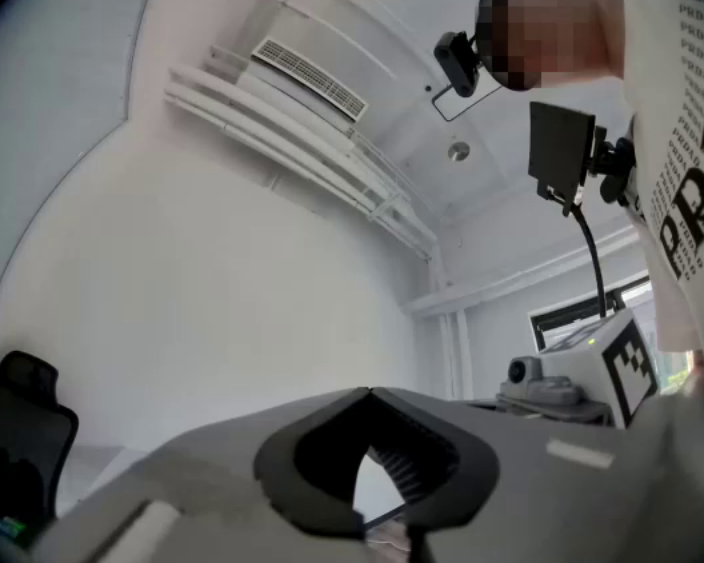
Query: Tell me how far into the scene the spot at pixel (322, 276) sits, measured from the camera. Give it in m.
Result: 1.506 m
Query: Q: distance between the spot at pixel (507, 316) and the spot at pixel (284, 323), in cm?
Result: 179.4 cm
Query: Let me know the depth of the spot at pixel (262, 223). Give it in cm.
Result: 133.7 cm
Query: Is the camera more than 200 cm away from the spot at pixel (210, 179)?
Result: no
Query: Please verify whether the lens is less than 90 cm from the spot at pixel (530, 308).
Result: no
